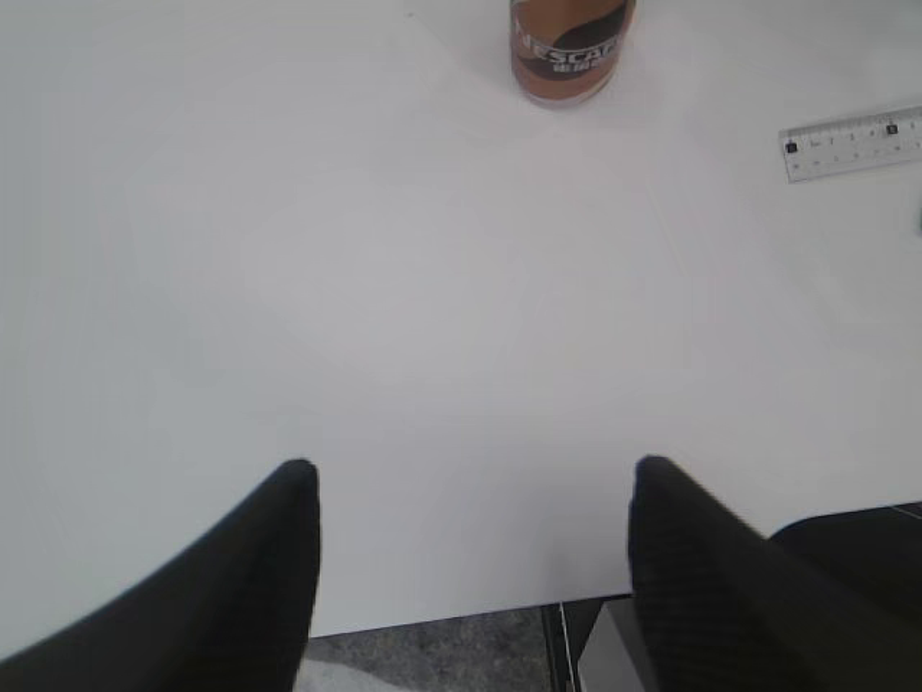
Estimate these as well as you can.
Left or right of the claw is the coffee bottle near (x=565, y=39)?
A) right
B) left
Answer:
A) right
How far should I advance the hand so its fingertips are level with the coffee bottle near (x=565, y=39)?
A) 240mm
B) 128mm
C) 448mm
D) 69mm
Answer:
A) 240mm
What's the left-right separation from the fingertips to the ruler near (x=846, y=144)?
A) 199mm left
B) 199mm right
Answer:
B) 199mm right
Determine if the end effector, advanced 170mm along its pointing direction, would still be short of the ruler near (x=846, y=144).
A) Yes
B) No
Answer:
A) Yes
To line the tool tip up with the coffee bottle near (x=565, y=39), do you move up or down in the image?
A) down
B) up
Answer:
B) up
